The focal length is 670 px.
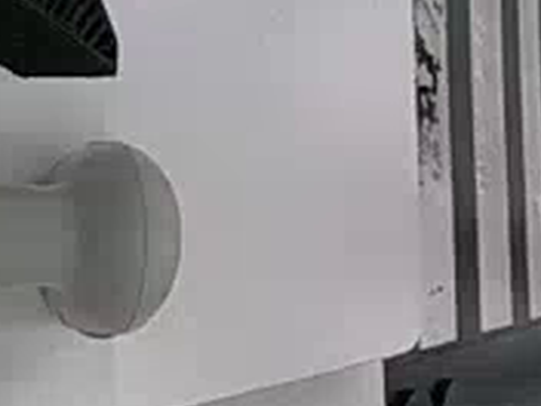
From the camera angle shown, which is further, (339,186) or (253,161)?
(339,186)

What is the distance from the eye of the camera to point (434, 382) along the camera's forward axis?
2518 mm

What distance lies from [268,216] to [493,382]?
3.07m

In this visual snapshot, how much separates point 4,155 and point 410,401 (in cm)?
216.5

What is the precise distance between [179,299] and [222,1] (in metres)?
0.17

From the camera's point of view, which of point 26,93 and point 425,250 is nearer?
point 26,93

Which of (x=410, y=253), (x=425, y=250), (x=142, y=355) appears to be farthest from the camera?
(x=425, y=250)

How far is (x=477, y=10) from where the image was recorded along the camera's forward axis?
3.28m

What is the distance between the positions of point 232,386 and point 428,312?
7.334 ft

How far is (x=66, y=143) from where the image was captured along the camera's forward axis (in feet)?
0.96

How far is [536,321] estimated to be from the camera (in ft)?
12.78

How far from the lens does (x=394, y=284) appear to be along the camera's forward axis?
53.8cm

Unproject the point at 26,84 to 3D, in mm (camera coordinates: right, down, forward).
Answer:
(-94, -46, 282)

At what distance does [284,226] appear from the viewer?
417 millimetres

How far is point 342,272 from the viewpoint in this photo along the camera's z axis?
18.50 inches

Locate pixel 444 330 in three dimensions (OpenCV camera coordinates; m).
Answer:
(0.707, 0.520, 2.627)

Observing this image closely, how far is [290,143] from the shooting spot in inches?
16.86

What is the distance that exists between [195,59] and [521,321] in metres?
3.60

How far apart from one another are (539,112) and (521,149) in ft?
2.05

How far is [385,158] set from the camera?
53.9 cm

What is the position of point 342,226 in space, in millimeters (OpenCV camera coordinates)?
(52, 17, 475)

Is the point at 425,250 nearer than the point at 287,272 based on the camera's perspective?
No

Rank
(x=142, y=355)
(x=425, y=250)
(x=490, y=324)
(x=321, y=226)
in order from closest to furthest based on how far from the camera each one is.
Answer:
(x=142, y=355) < (x=321, y=226) < (x=425, y=250) < (x=490, y=324)
